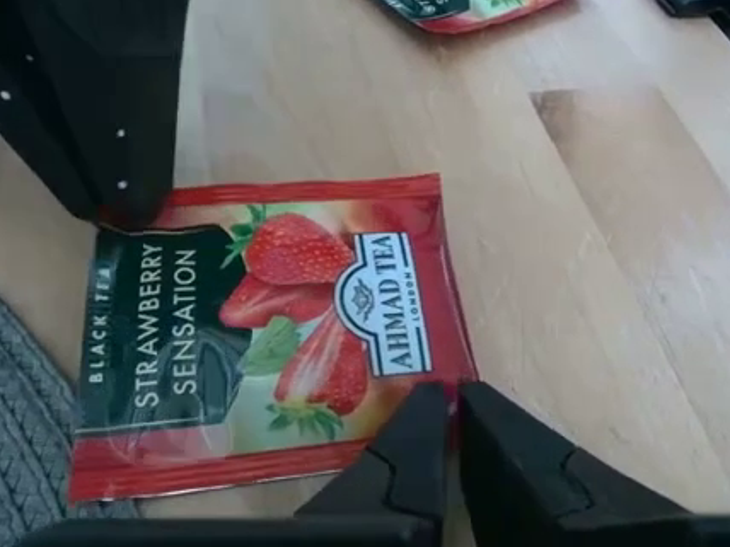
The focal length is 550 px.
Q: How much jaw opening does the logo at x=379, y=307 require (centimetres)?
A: 1.6 centimetres
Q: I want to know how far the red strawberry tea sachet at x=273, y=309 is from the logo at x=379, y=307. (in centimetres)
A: 1.9 centimetres
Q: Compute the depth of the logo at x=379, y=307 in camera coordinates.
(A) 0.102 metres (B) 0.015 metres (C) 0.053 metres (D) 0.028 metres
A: A
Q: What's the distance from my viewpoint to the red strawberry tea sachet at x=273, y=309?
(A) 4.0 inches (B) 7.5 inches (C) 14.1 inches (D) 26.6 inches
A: A
